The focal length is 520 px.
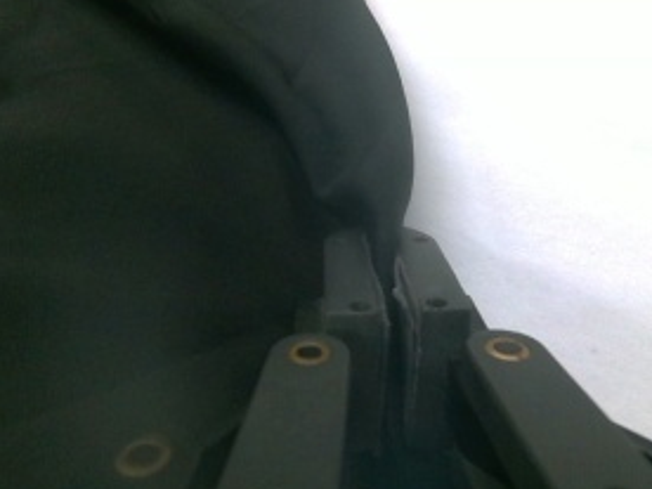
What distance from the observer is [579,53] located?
14.9cm

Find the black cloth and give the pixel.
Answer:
(69, 192)

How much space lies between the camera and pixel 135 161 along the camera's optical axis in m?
0.17

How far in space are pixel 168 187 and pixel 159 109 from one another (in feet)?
0.10

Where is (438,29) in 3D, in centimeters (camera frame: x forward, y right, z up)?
(16.3, 3.6, 6.9)

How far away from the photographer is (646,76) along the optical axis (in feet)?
0.47

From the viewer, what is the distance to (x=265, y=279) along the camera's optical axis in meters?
0.14

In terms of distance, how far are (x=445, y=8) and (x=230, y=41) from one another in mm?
70

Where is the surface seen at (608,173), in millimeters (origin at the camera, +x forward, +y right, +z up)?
(136, 76, 19)

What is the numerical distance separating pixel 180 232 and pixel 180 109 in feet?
0.14

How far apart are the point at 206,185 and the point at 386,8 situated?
85 mm

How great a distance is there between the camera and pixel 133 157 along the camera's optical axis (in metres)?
0.17

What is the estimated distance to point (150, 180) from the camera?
16.3cm

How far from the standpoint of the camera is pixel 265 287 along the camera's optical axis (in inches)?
5.51

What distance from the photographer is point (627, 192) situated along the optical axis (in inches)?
5.25
